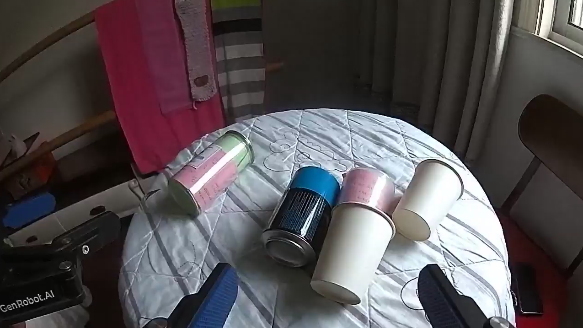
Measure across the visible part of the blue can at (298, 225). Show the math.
Actual size ≈ 12.2 cm
Edge pixels: (281, 263), (325, 170)
Size in the image = √((325 - 281)² + (263 - 170)²) = 103 px
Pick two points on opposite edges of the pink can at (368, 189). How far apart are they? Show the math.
Actual size ≈ 6.5 cm
Edge pixels: (342, 184), (394, 194)
Size in the image = √((394 - 342)² + (194 - 184)²) = 53 px
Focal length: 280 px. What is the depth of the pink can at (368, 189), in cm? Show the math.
Depth = focal length · actual size / size in the image = 280 · 6.5 / 53 = 34.3 cm
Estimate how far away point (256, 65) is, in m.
1.057
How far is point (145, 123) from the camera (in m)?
0.979
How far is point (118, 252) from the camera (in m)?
1.131
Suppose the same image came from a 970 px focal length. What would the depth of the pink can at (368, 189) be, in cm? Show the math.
Depth = focal length · actual size / size in the image = 970 · 6.5 / 53 = 119.0 cm
